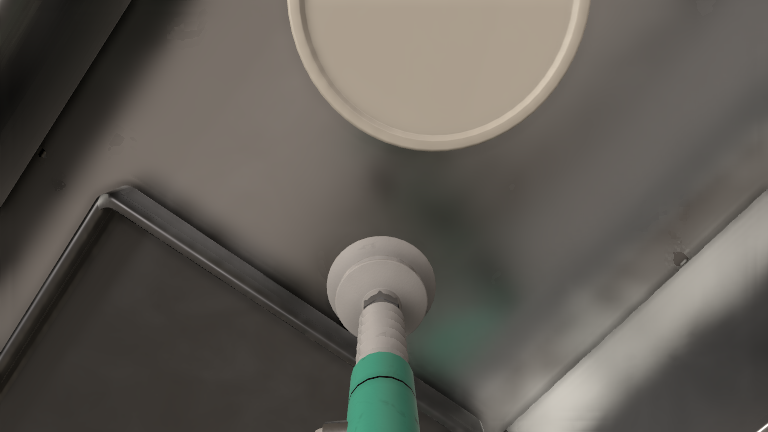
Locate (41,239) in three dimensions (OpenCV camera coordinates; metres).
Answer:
(-0.237, 0.016, 0.316)

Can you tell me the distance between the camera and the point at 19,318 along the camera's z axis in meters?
0.333

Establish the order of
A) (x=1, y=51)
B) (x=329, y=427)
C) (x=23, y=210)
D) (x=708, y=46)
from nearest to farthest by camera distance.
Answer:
(x=329, y=427) < (x=1, y=51) < (x=708, y=46) < (x=23, y=210)

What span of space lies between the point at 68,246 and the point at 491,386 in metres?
0.311

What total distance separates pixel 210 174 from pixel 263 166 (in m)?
0.036

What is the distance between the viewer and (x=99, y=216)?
283mm

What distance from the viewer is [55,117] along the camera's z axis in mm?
286

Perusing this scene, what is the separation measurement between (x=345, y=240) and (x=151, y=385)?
0.186 m

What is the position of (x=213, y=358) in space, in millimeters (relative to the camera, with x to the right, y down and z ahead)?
(-126, 105, 337)

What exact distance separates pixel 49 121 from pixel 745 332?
0.433 meters

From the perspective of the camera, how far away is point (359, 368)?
4.89 inches

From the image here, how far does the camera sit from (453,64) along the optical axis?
19.4cm

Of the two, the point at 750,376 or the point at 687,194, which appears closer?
the point at 750,376

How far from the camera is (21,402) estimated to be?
1.134ft

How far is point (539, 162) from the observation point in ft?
1.003

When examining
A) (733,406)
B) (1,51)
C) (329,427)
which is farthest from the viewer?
(733,406)

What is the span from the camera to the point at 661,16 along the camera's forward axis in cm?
28.1

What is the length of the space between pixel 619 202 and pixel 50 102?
1.205ft

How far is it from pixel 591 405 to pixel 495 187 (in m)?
0.164

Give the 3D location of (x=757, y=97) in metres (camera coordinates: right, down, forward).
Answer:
(0.242, -0.077, 0.296)

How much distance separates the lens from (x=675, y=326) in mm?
300

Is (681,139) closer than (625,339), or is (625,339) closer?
(681,139)

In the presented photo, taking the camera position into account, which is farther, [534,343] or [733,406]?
[534,343]
